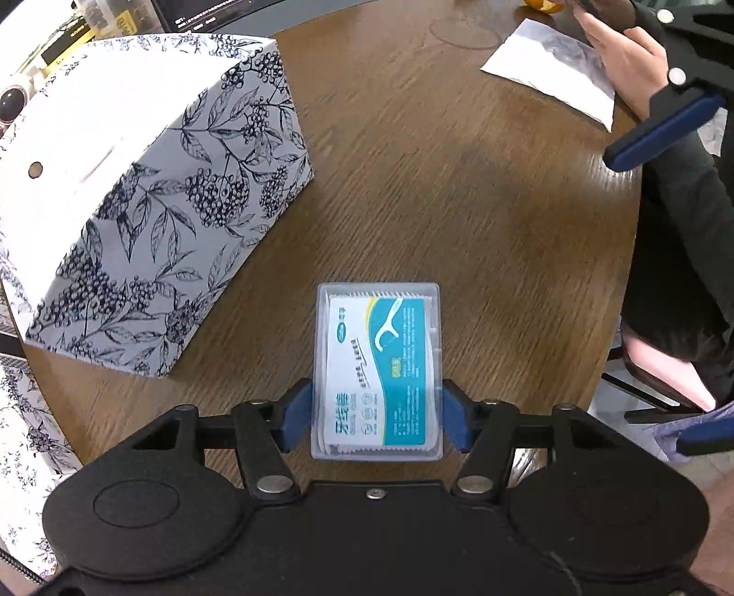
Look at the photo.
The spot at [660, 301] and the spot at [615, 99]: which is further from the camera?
spot at [660, 301]
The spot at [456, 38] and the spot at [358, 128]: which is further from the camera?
spot at [456, 38]
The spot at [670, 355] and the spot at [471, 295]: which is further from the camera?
spot at [670, 355]
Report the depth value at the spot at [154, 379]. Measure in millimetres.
173
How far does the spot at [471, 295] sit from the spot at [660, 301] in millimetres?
358
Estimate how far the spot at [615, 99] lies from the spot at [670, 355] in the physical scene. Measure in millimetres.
385
